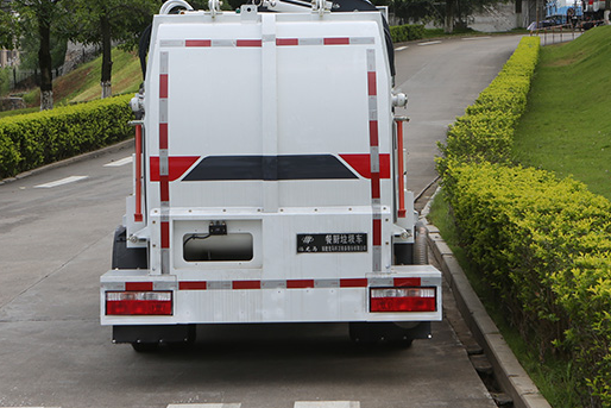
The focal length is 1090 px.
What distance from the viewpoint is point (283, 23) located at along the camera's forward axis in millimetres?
8297

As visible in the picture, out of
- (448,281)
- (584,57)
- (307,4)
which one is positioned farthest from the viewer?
(584,57)

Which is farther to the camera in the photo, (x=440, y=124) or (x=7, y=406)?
(x=440, y=124)

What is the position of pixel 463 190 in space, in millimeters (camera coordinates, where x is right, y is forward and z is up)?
(1632, 11351, 139)

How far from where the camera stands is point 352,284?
817cm

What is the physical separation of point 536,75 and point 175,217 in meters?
31.5

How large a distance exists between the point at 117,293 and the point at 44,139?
19.5 meters

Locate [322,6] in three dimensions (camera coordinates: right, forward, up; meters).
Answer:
(0.14, 8.66, 1.58)

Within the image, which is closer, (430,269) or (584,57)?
(430,269)

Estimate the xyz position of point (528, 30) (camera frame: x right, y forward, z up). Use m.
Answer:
(14.79, 72.21, 11.53)

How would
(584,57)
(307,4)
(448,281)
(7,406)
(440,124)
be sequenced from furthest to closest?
(584,57) > (440,124) > (448,281) > (307,4) > (7,406)

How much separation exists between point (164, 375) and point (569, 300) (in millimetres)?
3489

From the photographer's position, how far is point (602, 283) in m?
6.35

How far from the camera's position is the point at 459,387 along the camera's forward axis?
27.1ft

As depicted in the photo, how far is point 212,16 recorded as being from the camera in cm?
860

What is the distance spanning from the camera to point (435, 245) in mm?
13426

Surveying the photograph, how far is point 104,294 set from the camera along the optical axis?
817 cm

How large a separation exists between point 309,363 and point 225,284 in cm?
125

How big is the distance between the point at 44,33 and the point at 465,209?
23.5m

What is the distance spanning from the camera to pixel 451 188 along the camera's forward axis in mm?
12971

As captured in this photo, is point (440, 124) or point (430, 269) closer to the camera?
point (430, 269)

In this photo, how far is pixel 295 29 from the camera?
822 cm

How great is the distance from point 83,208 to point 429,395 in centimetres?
1247
